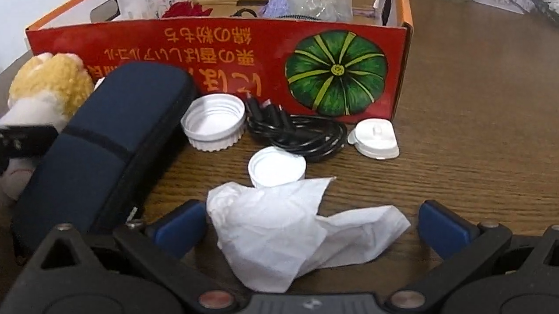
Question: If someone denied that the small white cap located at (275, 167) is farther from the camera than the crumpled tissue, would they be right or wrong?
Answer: Wrong.

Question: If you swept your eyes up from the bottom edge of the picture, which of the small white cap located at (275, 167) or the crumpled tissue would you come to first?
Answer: The crumpled tissue.

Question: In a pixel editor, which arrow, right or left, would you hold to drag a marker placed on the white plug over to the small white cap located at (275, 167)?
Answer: Left.

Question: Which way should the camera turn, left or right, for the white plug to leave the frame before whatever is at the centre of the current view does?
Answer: Left.

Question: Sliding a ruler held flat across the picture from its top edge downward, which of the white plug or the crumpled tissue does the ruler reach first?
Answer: The white plug.

